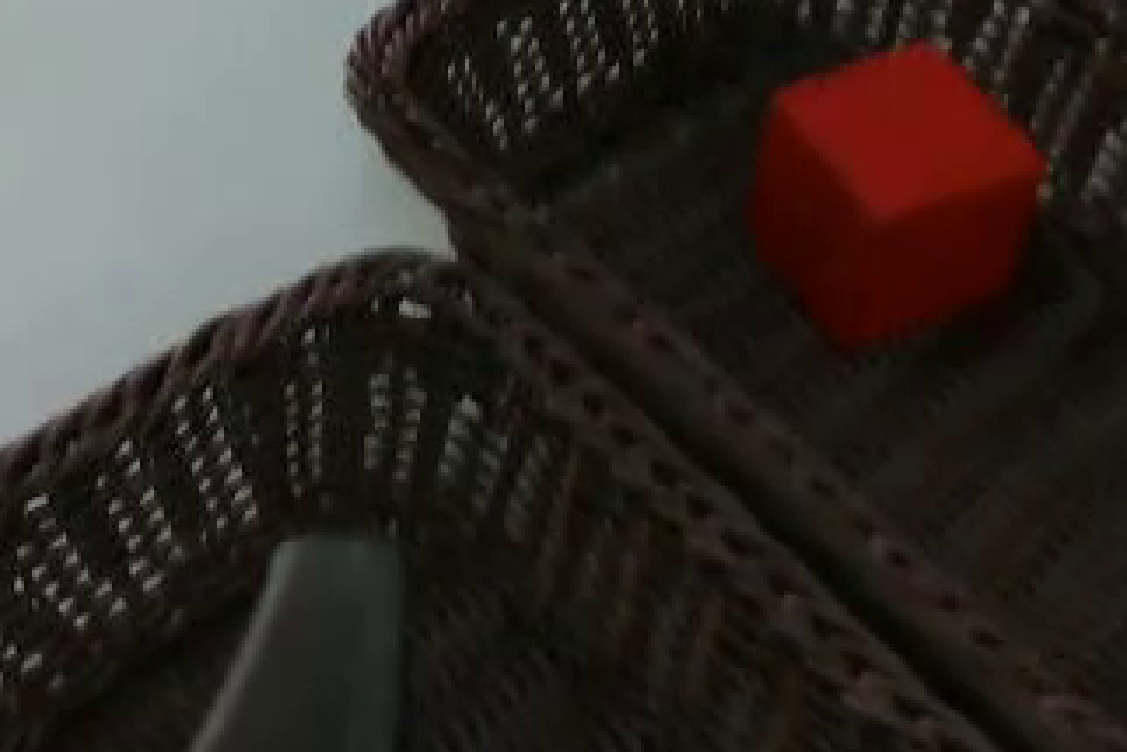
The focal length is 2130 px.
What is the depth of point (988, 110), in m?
0.54
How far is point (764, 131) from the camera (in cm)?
55.7
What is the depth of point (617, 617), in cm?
48.7
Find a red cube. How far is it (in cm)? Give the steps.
Location: (894, 187)
Edge pixels: (765, 254), (1015, 128)
Size in pixels = √((1015 - 765)² + (254 - 128)²) = 280 px
Actual size ≈ 7.2 cm
Depth = focal length · actual size / size in pixels = 2130 · 7.2 / 280 = 54.8 cm
